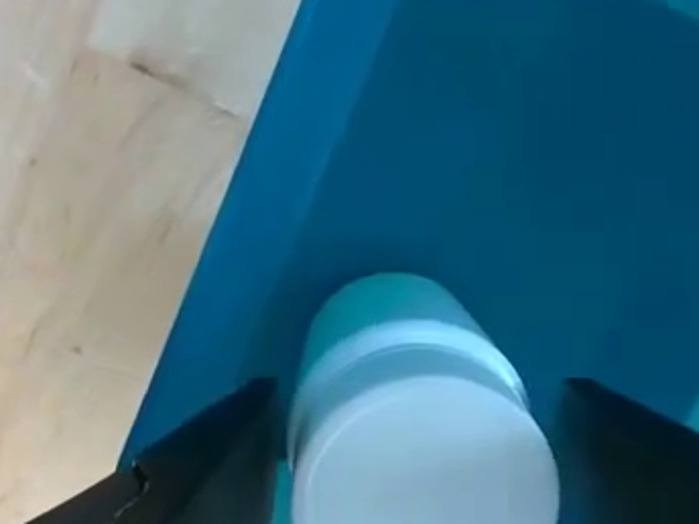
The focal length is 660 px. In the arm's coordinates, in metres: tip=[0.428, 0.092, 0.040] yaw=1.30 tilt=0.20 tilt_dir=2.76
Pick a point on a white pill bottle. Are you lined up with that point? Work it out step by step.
White pill bottle: pixel (419, 445)
Where the gripper would land: (434, 413)
Gap right in the image ≈ -0.005 m
Gap up in the image ≈ 0.004 m
Image right, in the arm's axes = (cos(yaw), sin(yaw)) = (cos(1.30), sin(1.30)) = (0.267, 0.964)
Image up, in the arm's axes = (-sin(yaw), cos(yaw)) = (-0.964, 0.267)
Move = gap right × image right + gap up × image up = -0.005 × (0.267, 0.964) + 0.004 × (-0.964, 0.267) = (-0.005, -0.004) m
Goal = tip + move = (0.428, 0.092) + (-0.005, -0.004) = (0.423, 0.088) m
Length of the move = √((-0.005)² + (-0.004)²) = 0.006 m
Lined up (within 0.02 m)? 0.006 < 0.02, so yes
